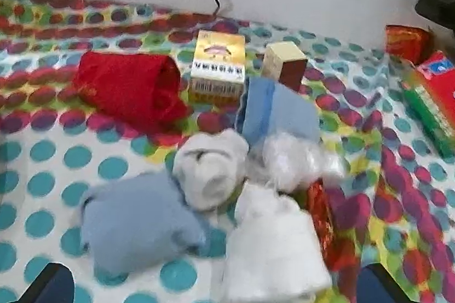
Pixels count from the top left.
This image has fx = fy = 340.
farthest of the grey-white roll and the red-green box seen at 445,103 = the red-green box
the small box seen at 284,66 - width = 3.8 centimetres
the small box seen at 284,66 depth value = 27.7 centimetres
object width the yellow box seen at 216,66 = 5.0 centimetres
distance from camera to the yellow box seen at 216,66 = 30.6 centimetres
